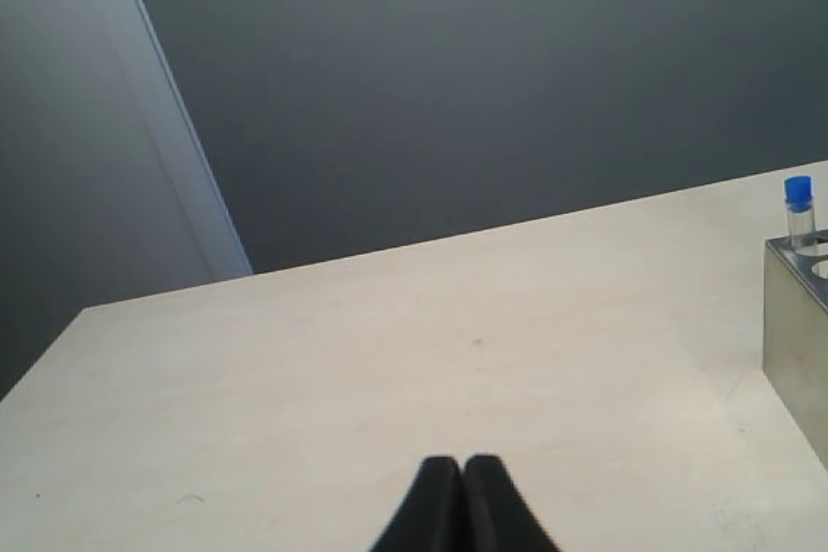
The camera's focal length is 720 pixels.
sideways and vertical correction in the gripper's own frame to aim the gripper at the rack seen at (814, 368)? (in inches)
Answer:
right 7.1, down 3.1
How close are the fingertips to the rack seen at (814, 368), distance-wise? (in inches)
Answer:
12.0
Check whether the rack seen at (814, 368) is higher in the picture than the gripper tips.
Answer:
yes
